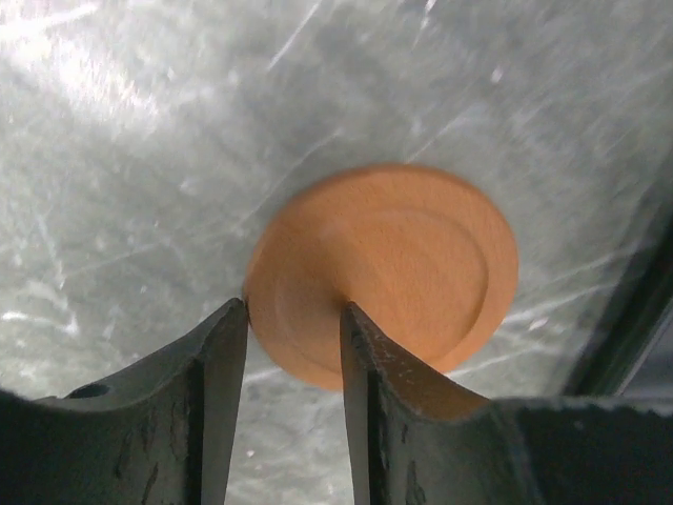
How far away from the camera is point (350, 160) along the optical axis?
0.132 metres

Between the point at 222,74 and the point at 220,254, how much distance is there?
0.054 metres

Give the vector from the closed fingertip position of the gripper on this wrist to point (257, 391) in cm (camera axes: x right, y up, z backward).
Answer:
(-1.7, -3.6, -2.8)

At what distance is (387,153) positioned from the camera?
132 millimetres

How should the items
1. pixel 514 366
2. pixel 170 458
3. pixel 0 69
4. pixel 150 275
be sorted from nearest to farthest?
pixel 170 458 → pixel 0 69 → pixel 150 275 → pixel 514 366

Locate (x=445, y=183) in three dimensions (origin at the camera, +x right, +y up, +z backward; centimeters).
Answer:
(3.2, 2.0, -13.6)

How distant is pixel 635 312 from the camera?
157 millimetres

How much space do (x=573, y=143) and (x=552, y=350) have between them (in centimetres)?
8.6

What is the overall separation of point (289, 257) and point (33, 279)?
0.271ft

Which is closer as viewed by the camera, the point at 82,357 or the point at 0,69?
the point at 0,69

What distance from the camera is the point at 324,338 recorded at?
0.159m

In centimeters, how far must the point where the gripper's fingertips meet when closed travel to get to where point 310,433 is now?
7.5

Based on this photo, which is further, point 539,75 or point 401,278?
point 401,278

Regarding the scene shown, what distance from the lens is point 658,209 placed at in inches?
6.06

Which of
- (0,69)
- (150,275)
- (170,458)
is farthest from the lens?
(150,275)

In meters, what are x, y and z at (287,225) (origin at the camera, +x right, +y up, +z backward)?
(-0.015, 0.008, -0.137)

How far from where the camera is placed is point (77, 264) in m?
0.138

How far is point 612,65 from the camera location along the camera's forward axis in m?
0.127

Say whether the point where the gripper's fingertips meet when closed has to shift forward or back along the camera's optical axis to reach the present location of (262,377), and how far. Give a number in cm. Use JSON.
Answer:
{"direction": "forward", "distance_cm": 2.4}

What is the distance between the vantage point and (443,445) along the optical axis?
0.152 ft

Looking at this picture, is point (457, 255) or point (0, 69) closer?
point (0, 69)

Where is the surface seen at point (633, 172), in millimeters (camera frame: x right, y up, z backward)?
(92, 25, -145)

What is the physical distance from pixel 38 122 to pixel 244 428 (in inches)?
5.36

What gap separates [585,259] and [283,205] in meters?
0.106

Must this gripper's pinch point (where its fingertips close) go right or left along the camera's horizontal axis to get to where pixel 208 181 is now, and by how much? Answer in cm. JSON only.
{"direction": "left", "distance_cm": 2.2}

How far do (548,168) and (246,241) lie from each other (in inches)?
3.74

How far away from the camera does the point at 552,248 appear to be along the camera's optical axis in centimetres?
15.7
